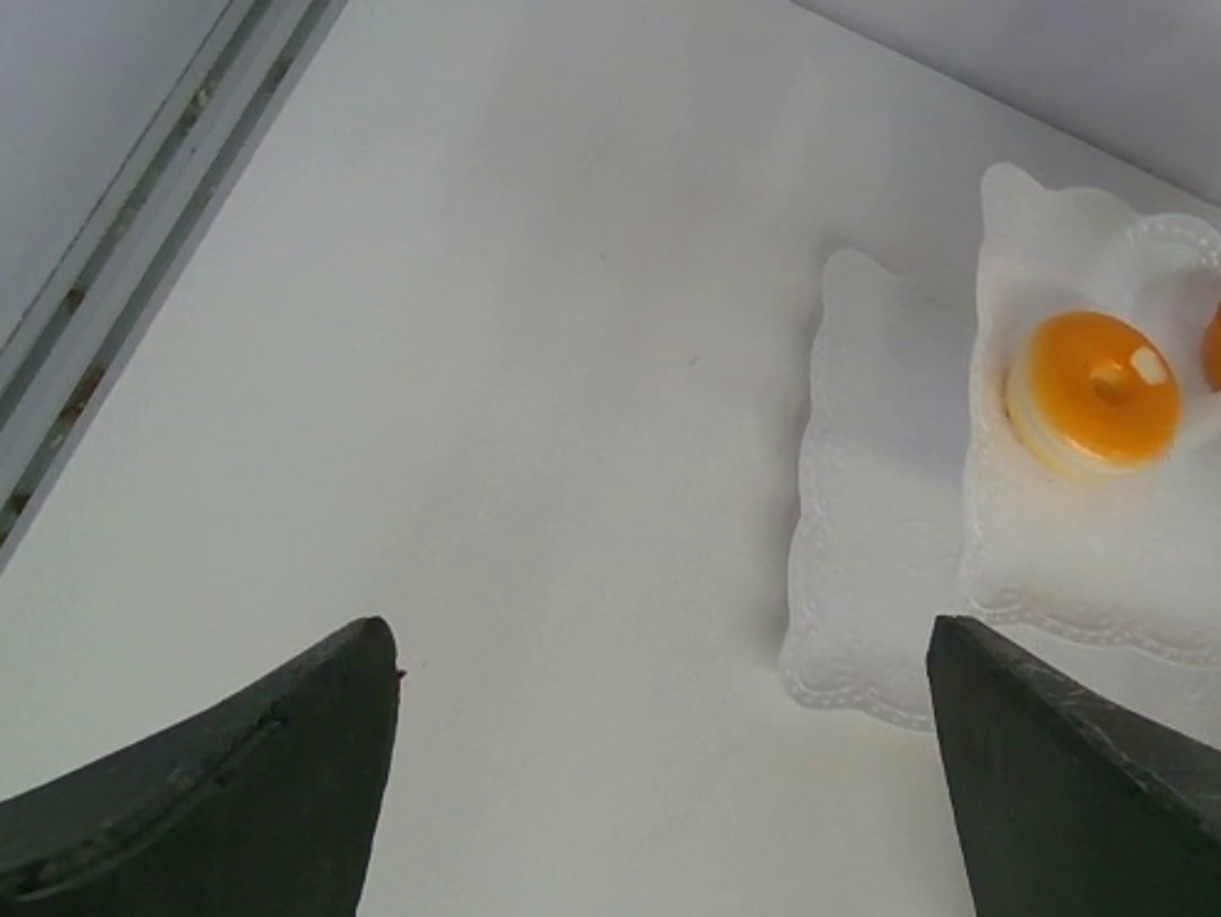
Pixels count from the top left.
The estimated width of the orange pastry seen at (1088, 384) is 6.5 centimeters.
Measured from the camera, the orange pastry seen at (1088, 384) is 40.0 centimeters away.
